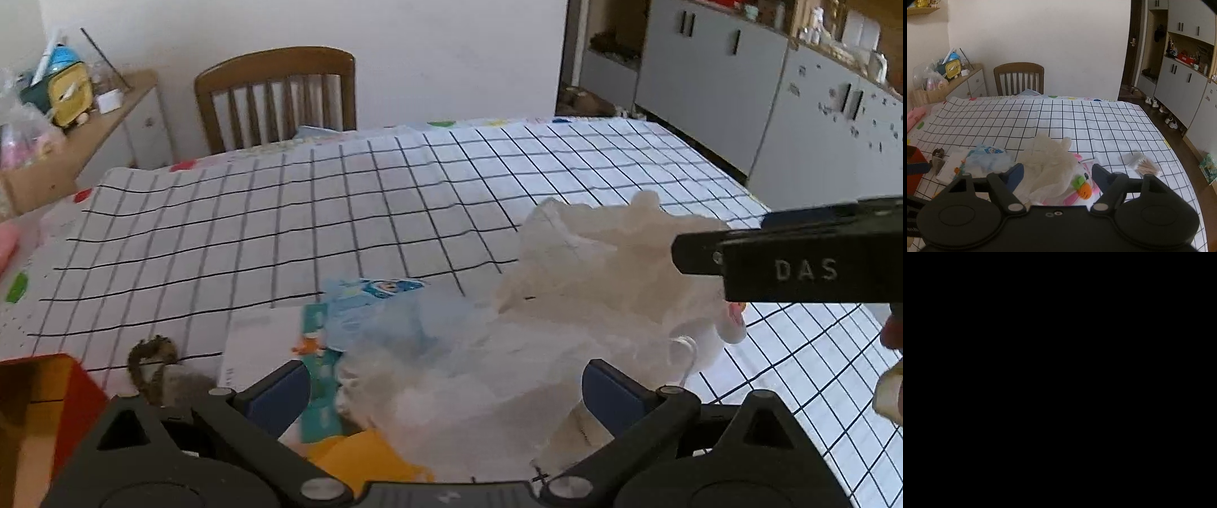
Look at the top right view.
<question>Which object, the checked tablecloth located at (1062, 116) or the wooden chair located at (1016, 78), has more distance to the camera?</question>
<answer>the wooden chair</answer>
<question>Could you check which is nearer to the camera, the cluttered low wooden cabinet located at (965, 85) or the dark doorway located at (1129, 54)?</question>
<answer>the cluttered low wooden cabinet</answer>
<question>Say the depth of the spot at (1054, 58).</question>
<answer>110.0 cm</answer>
